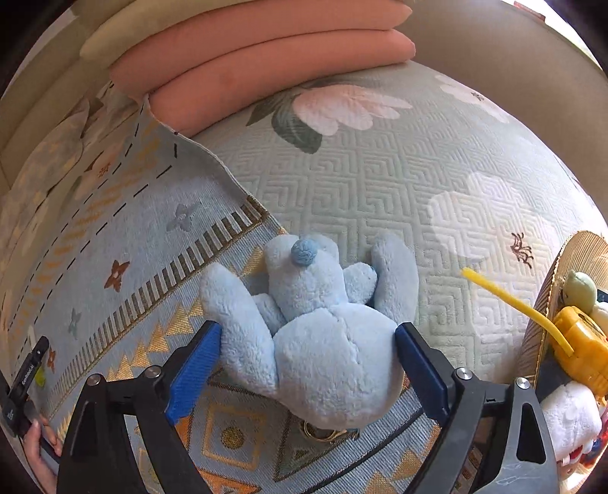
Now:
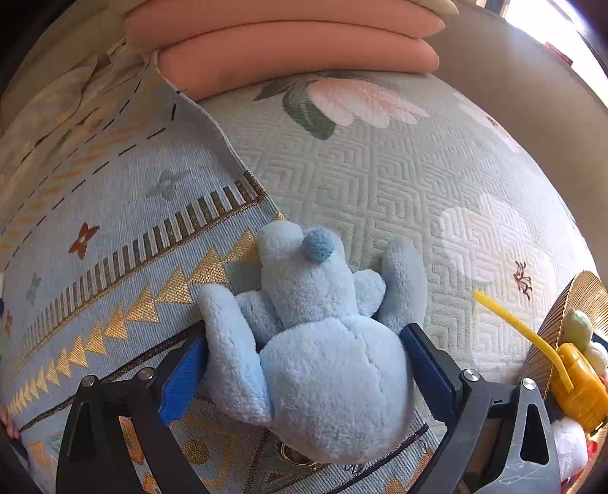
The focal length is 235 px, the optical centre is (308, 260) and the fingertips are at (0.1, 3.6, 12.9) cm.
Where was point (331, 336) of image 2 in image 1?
[317, 322]
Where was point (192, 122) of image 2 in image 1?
[193, 158]
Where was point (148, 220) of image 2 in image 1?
[173, 250]
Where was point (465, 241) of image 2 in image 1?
[456, 223]
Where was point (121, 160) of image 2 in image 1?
[137, 200]
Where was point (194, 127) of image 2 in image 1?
[197, 161]
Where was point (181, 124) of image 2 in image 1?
[184, 160]
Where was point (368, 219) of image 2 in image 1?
[359, 219]
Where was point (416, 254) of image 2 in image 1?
[402, 244]
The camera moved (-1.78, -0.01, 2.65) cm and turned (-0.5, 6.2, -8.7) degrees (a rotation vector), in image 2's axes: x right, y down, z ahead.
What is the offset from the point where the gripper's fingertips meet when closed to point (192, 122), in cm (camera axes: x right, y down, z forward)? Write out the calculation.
Match in image 1: (193, 158)
Lens distortion: too large to triangulate
Depth by eye ≈ 18.6 cm
Right of the camera ≈ -11.8 cm
Down from the camera ≈ -13.9 cm
From the fingertips = (right, down, depth) − fingertips = (-11.8, -13.9, 18.6) − (0.1, 3.6, 12.9) = (-11.9, -17.5, 5.7) cm
Between the fingers? no
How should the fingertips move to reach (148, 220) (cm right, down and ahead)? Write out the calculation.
Match in image 1: (173, 250)
Lens distortion: too large to triangulate
Depth by eye ≈ 15.3 cm
Right of the camera ≈ -12.7 cm
Down from the camera ≈ -3.1 cm
From the fingertips = (right, down, depth) − fingertips = (-12.7, -3.1, 15.3) − (0.1, 3.6, 12.9) = (-12.8, -6.7, 2.4) cm
Between the fingers? no
